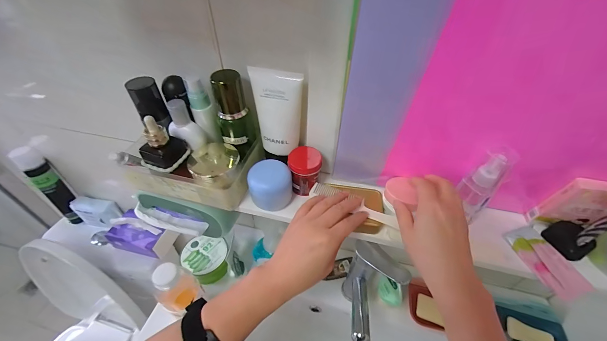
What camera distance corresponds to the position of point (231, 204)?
375mm

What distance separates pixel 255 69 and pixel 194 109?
11.3 cm

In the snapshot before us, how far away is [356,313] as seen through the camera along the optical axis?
422 millimetres

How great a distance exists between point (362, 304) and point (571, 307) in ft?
1.390

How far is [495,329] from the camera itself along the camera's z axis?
0.224 metres

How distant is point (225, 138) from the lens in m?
0.389

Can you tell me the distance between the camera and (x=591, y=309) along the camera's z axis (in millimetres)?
457

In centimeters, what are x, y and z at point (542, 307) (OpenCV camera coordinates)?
(46.1, 26.4, 49.3)

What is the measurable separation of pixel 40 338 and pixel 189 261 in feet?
4.536

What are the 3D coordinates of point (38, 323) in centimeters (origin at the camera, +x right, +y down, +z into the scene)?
(-130.1, 75.1, 125.3)

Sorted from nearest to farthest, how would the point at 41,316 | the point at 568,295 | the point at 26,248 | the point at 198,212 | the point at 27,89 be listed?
1. the point at 568,295
2. the point at 198,212
3. the point at 26,248
4. the point at 27,89
5. the point at 41,316

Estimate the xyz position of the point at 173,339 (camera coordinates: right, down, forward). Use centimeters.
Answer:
(-13.0, 17.0, 25.5)

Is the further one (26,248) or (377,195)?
(26,248)

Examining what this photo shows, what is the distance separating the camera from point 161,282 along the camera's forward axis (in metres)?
0.404

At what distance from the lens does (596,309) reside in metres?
0.450

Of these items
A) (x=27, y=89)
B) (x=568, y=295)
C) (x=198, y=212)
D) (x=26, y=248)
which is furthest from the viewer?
(x=27, y=89)

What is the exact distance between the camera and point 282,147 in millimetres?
394

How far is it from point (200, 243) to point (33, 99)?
77.0 cm

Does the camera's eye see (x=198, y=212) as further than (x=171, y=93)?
Yes

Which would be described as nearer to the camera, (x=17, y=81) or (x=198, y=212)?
(x=198, y=212)

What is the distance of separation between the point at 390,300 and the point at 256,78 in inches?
19.45

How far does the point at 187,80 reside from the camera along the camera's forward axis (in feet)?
1.131

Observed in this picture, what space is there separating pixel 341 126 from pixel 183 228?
35.5cm
